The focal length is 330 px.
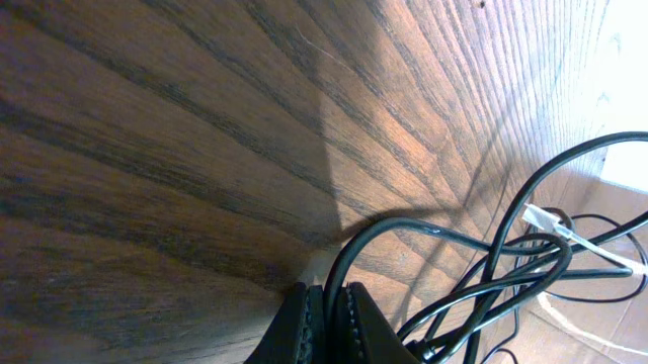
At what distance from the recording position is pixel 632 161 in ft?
2.376

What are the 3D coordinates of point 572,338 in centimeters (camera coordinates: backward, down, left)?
(-83.7, 40.0, -63.2)

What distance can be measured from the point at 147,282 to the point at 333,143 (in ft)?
0.164

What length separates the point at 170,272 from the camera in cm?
6.3

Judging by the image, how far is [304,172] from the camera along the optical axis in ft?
0.258

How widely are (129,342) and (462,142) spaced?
0.428 feet

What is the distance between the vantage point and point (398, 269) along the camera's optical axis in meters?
0.141

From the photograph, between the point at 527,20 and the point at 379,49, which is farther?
the point at 527,20

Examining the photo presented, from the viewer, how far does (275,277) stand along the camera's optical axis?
86mm

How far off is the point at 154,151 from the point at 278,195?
3.0 cm

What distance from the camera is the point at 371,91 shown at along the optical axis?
0.085m

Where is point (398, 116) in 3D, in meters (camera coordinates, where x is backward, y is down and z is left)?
(-0.098, -0.020, -0.021)

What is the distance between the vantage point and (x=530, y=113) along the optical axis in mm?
194

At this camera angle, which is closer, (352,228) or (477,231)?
(352,228)

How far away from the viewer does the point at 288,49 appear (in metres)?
0.063

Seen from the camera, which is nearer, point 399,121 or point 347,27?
point 347,27

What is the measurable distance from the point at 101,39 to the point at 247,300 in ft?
0.205
